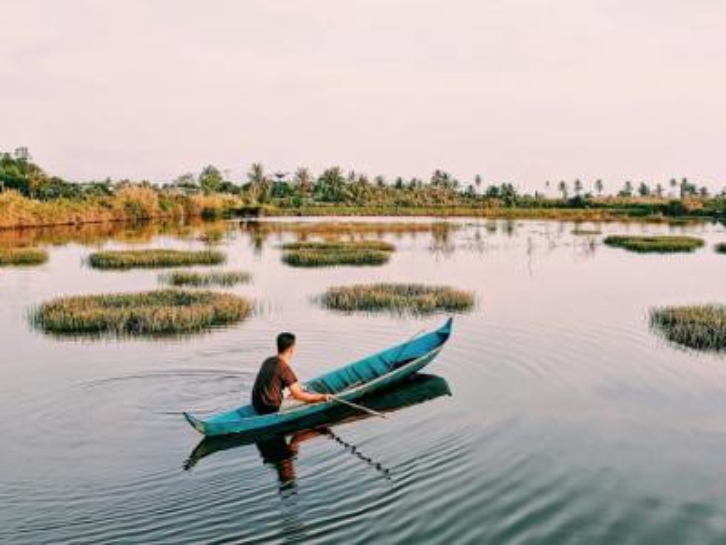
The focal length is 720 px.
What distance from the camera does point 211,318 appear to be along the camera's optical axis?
21.6 metres

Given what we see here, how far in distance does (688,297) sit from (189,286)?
62.5ft

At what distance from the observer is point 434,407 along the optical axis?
45.4 feet

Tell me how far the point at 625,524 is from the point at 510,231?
56550 millimetres

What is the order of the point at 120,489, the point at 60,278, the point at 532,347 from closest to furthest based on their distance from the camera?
the point at 120,489
the point at 532,347
the point at 60,278

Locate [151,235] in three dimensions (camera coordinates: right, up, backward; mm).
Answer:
(-17101, 3030, -60726)

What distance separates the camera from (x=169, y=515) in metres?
9.42

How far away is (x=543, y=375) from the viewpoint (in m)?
16.1

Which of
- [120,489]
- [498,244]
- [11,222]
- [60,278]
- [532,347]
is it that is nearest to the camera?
[120,489]

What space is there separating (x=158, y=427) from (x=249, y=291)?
15484 millimetres

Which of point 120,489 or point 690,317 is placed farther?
point 690,317

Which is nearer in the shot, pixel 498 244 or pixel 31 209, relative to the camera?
pixel 498 244

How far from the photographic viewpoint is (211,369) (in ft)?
53.8

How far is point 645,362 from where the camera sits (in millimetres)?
16881

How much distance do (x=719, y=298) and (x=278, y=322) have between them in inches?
628

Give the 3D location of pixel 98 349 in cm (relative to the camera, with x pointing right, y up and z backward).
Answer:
(-651, -192, -1863)

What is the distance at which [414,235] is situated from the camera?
192ft

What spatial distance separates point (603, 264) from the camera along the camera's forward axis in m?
37.3

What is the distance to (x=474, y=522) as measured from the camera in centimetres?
891

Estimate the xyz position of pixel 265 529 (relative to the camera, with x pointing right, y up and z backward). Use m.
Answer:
(-1.17, -3.12, -8.91)

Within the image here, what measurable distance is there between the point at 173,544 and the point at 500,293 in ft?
68.7

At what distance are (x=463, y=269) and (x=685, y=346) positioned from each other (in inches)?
688

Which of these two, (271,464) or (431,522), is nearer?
(431,522)
